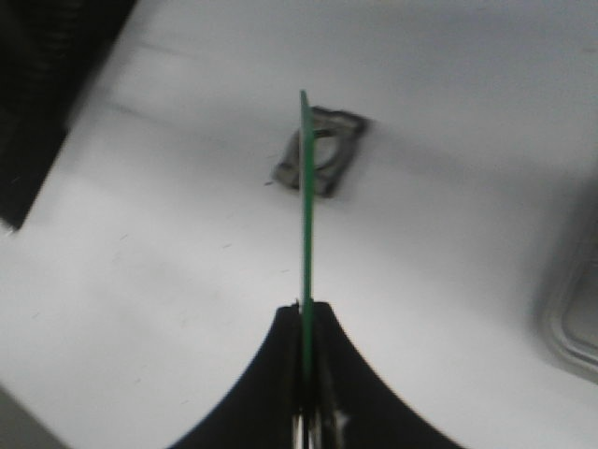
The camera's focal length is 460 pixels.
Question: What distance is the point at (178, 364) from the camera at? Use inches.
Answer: around 11.8 in

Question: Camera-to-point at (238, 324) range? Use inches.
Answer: around 11.4 in

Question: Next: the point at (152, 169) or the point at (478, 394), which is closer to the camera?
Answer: the point at (478, 394)

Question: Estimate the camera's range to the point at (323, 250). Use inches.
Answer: around 11.0 in

